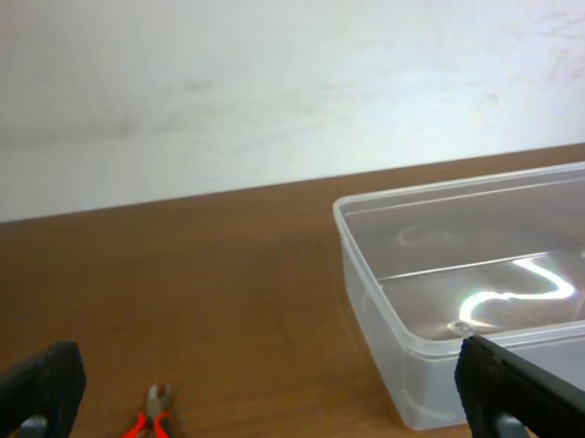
Query: Q: how far are the fingertips from the pliers at x=154, y=415 (inches)? Reply in plain English.
Result: Straight-line range from the fingertips to the pliers at x=154, y=415: 9.6 inches.
